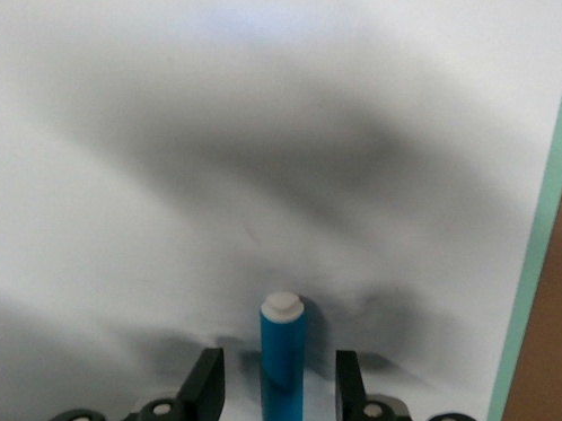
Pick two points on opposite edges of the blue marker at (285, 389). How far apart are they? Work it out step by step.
True size: about 1.5 cm
Endpoints: (262, 389), (303, 389)
Size in pixels = 303 - 262 = 41 px
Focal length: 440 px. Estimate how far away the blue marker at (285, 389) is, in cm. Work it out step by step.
Distance = focal length * true size / size in pixels = 440 * 1.5 / 41 = 16.1 cm
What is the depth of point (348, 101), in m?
0.14
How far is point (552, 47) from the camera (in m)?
0.13
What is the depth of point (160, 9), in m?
0.13
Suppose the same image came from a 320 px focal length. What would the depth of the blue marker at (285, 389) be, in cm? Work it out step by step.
Distance = focal length * true size / size in pixels = 320 * 1.5 / 41 = 11.7 cm
